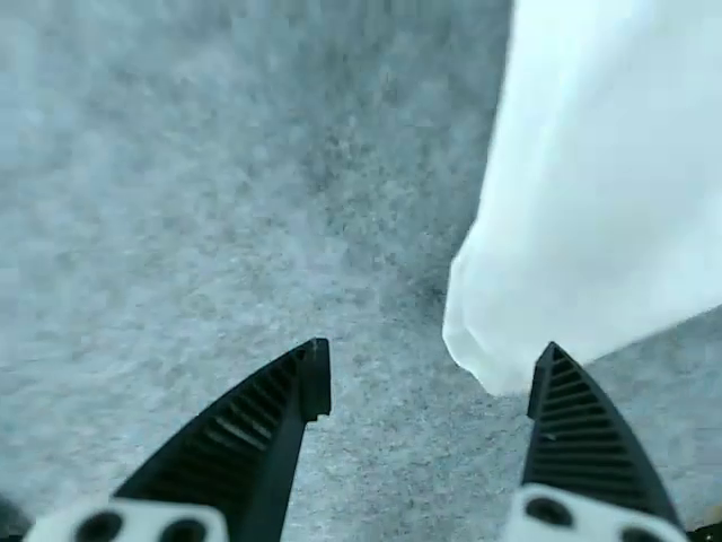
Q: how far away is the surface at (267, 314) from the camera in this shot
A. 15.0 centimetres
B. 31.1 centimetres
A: A
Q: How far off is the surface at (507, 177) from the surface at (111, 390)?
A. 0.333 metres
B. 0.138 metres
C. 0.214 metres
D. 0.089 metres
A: B
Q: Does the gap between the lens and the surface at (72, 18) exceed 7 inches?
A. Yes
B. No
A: B
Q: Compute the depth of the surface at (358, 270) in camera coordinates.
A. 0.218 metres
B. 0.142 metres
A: B
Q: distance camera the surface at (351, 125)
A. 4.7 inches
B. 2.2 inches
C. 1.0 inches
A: A
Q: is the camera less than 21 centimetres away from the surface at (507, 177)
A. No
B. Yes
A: B
